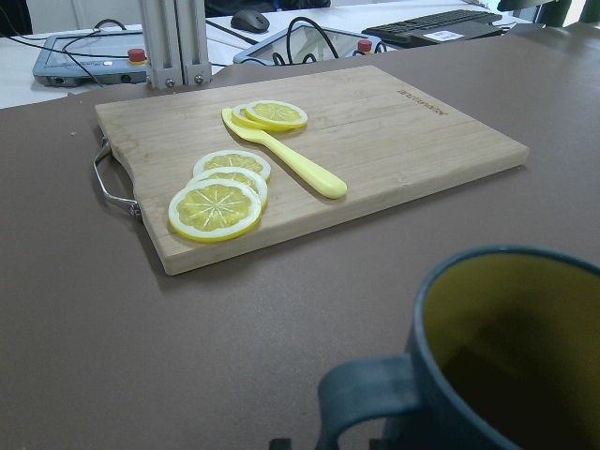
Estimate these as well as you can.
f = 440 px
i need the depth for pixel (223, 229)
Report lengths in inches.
about 10.4 inches

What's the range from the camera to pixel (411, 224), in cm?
about 31.6 centimetres

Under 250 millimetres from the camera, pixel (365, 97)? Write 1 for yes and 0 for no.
0

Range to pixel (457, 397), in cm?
about 11.2 centimetres

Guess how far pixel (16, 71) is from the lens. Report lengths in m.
about 0.794 metres

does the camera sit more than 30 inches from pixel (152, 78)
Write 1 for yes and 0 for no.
0

